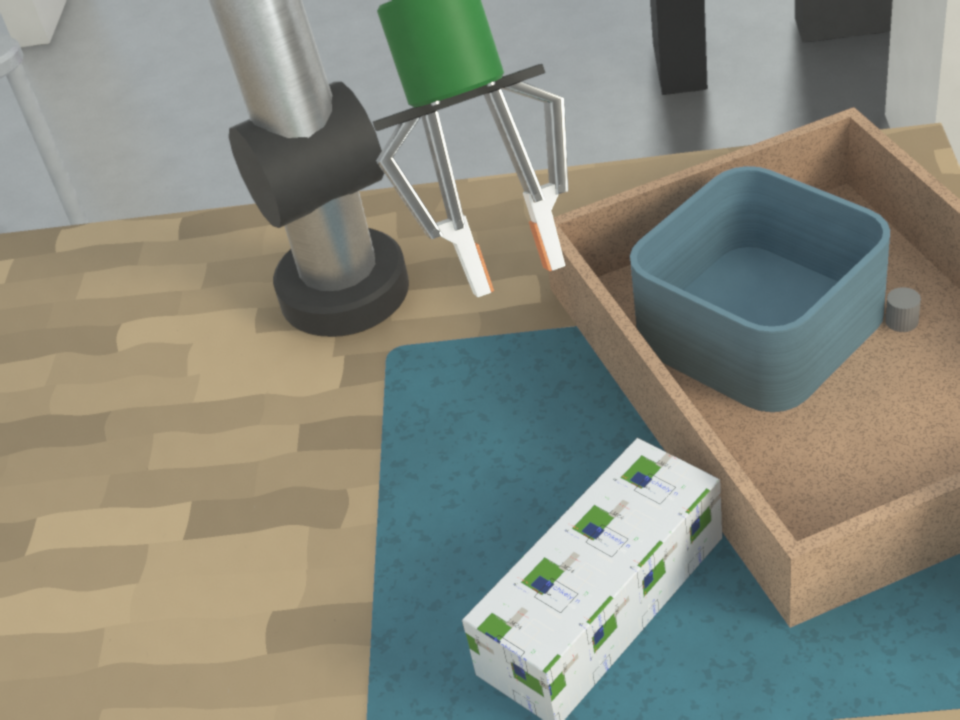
**Question:** For this photo, is the box @ (594, 580) or the cap @ (902, 309) closer to the camera?
**Answer:** box

**Question:** quick q: the bin @ (762, 278) farther from cam than the spot at (411, 210)?
**Answer:** yep

**Question:** Is it the case that the spot at (537, 509) lies farther from the camera than the spot at (534, 235)?
**Answer:** yep

**Question:** Given the spot at (383, 408) and the spot at (751, 130), return the one closer to the camera.
**Answer:** spot at (383, 408)

